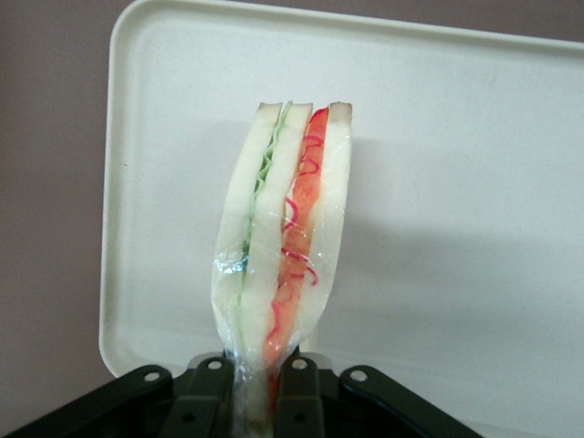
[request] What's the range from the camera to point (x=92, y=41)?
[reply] 232 millimetres
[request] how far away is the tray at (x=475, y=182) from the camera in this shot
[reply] 219 millimetres
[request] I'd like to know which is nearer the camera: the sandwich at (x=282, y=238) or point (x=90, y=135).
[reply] The sandwich at (x=282, y=238)
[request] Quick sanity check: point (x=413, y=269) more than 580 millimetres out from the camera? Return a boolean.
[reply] False
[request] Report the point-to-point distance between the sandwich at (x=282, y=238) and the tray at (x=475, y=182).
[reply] 151 millimetres
